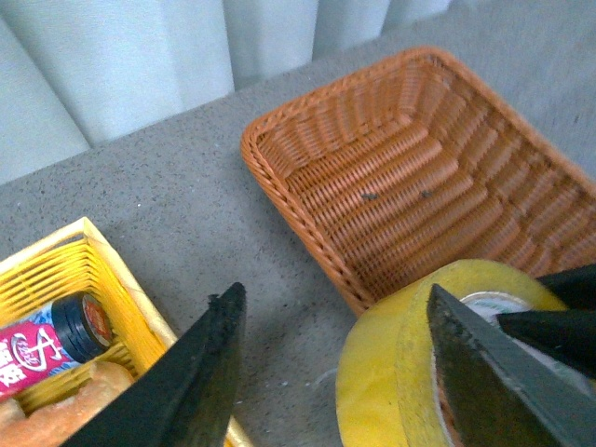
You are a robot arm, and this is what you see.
Give me the signed offset of the tape from the camera along each of the axes x forward, y left, z up, in inches.
[5.2, -1.2, -2.2]
